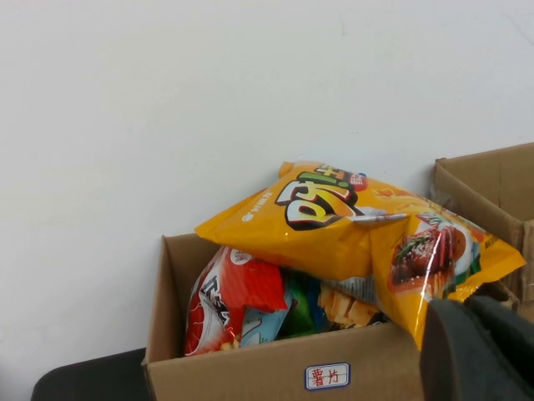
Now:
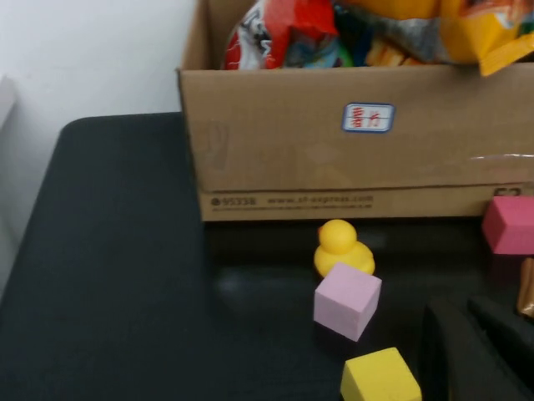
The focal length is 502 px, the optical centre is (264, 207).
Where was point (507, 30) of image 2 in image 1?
[432, 301]
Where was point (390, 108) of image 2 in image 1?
[345, 365]
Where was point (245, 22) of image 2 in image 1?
[204, 289]
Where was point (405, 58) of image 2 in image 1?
[351, 300]
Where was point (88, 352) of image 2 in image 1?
out of view
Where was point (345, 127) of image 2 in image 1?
[308, 387]
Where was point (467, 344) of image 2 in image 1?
on the gripper
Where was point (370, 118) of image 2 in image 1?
[329, 376]
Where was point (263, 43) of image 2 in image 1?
[222, 313]
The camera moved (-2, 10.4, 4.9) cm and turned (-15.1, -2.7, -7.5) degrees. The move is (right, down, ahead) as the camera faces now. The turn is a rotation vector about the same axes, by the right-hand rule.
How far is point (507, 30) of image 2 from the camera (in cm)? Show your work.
Same point in image 1: (432, 301)
Lens distortion: small
With the camera's turn undone = (432, 301) rotated by (15.1, 2.7, 7.5) degrees = (450, 191)
Shift in y = 191 - 30 = 161 px
Pixels from centre = 191 - 207 = -16 px
Depth = (focal length × move down - pixels from centre × move ahead) / shift = (502 × 10.4 - (-16) × 4.9) / 161 = (5220.8 - (-78.4)) / 161 = 5299.2 / 161 = 32.9 cm
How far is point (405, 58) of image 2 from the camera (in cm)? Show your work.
Same point in image 1: (351, 300)
Lens distortion: small
With the camera's turn undone = (351, 300) rotated by (15.1, 2.7, 7.5) degrees = (370, 179)
Shift in y = 179 - 58 = 121 px
Pixels from centre = 179 - 207 = -28 px
Depth = (focal length × move down - pixels from centre × move ahead) / shift = (502 × 10.4 - (-28) × 4.9) / 121 = (5220.8 - (-137.2)) / 121 = 5358 / 121 = 44.3 cm
